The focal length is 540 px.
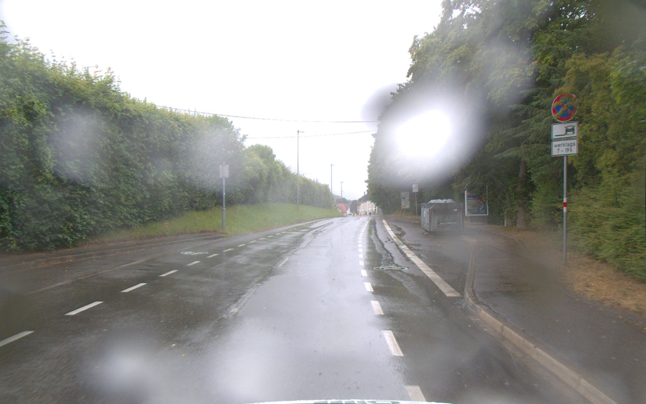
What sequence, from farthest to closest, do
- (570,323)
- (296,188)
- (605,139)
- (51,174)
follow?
(296,188), (51,174), (605,139), (570,323)

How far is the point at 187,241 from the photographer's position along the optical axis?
66.4 ft

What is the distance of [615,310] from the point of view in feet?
23.0

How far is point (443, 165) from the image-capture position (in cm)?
3857

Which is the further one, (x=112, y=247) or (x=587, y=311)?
(x=112, y=247)

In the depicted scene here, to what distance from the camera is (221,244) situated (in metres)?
19.4

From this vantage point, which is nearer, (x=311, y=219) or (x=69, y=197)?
(x=69, y=197)

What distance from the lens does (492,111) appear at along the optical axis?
976 inches

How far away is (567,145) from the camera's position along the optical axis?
11508 mm

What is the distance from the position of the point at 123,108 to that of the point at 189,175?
7358 millimetres

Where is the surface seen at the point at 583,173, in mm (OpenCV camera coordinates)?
(6011, -559, 12800)

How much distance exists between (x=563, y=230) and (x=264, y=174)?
86.6 ft

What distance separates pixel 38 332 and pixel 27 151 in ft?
14.0

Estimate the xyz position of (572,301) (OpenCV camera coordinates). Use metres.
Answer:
(3.47, 1.40, 7.73)

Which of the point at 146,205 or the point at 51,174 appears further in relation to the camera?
the point at 146,205

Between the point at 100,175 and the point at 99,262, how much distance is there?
181 inches

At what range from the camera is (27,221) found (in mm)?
13481

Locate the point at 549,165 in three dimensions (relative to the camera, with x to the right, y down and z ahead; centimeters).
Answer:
(615, -89, 1508)

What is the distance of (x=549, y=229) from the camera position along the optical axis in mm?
16889

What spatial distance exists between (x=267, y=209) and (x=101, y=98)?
78.0ft

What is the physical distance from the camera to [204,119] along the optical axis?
2442cm

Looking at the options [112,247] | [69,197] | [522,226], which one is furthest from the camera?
[522,226]

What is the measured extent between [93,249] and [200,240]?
19.4ft
